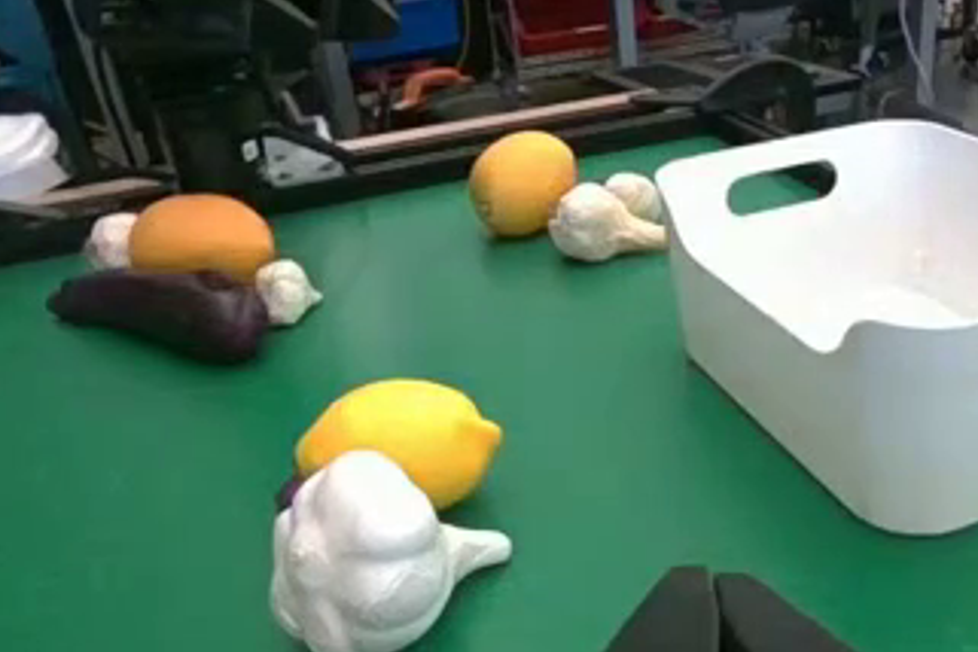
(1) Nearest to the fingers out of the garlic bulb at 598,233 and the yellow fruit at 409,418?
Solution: The closer one is the yellow fruit.
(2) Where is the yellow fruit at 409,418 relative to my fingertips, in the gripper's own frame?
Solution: You'd move 8.4 cm left, 5.5 cm down and 21.8 cm forward.
